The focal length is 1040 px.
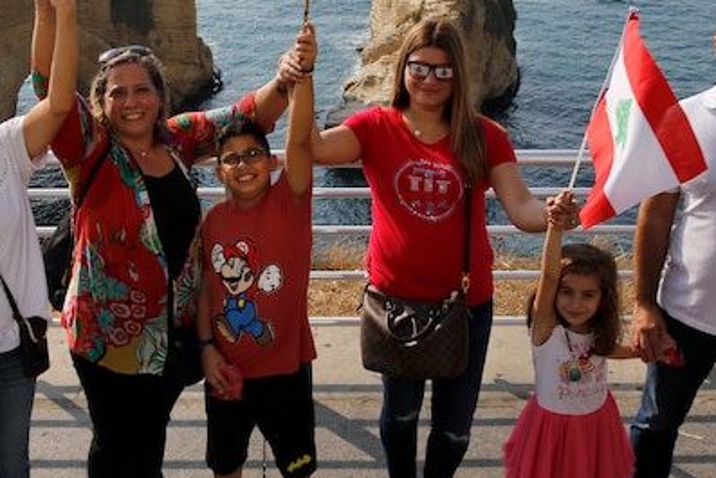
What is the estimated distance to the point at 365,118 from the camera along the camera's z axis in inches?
150

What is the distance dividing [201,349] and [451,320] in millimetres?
933

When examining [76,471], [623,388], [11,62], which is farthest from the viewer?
[11,62]

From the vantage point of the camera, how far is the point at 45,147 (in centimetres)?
342

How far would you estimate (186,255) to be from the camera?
3.72m

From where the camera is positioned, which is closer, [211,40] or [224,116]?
[224,116]

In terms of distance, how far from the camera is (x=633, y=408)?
5.46m

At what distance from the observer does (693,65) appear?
54441 millimetres

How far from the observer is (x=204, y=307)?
12.5ft

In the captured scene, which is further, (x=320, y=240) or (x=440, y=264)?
(x=320, y=240)

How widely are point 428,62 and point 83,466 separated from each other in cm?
250

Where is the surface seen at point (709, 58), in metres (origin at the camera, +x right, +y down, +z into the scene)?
(17.70, -9.18, 54.91)

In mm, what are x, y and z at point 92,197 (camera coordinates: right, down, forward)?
(-908, -142, 3502)

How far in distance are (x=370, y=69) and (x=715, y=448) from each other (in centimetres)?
4256

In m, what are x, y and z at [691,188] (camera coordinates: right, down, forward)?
(1.20, -0.19, 3.93)

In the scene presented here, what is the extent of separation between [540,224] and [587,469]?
3.18 ft

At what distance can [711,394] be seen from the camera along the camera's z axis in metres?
5.68

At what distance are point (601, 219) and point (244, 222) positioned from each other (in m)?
1.21

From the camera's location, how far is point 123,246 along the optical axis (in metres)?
3.54

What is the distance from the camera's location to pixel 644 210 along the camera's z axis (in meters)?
3.99

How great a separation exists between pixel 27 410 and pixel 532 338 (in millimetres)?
1876

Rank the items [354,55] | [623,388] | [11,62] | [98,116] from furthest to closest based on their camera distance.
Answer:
[354,55] > [11,62] > [623,388] > [98,116]
